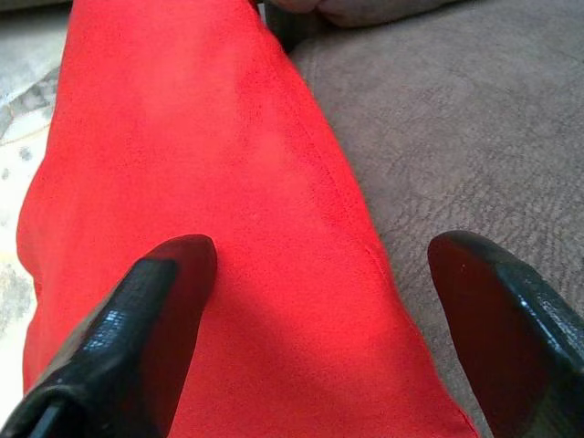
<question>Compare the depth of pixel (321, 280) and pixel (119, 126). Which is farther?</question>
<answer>pixel (119, 126)</answer>
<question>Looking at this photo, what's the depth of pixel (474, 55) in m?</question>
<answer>0.184 meters</answer>
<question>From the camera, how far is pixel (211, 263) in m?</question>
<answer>0.101 meters</answer>
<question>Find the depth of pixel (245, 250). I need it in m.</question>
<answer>0.114 meters</answer>
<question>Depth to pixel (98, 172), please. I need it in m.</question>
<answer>0.149 meters</answer>
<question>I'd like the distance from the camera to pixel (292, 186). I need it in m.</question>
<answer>0.124 meters</answer>
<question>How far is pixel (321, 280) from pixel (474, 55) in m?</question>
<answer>0.150 meters</answer>
